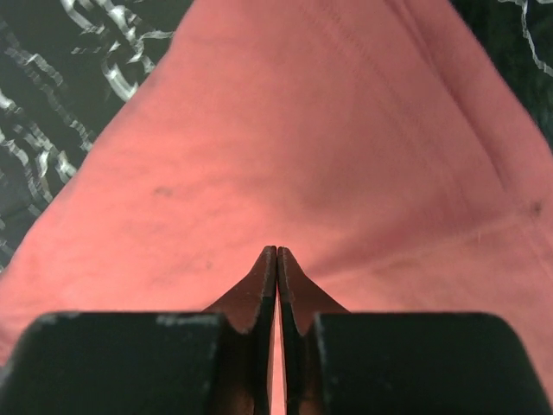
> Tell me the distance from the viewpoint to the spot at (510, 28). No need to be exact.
Roughly 4 inches.
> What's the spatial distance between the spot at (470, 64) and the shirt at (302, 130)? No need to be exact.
Around 3 inches.
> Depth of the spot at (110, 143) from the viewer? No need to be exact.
Maybe 8 inches.
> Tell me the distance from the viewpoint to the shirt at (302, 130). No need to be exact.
6 inches from the camera.
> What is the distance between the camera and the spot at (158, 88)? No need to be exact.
About 7 inches from the camera.
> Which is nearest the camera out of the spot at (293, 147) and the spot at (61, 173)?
Closer: the spot at (293, 147)
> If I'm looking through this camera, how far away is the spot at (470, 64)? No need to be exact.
Looks like 5 inches.
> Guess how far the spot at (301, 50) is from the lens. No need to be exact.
It's roughly 5 inches from the lens.
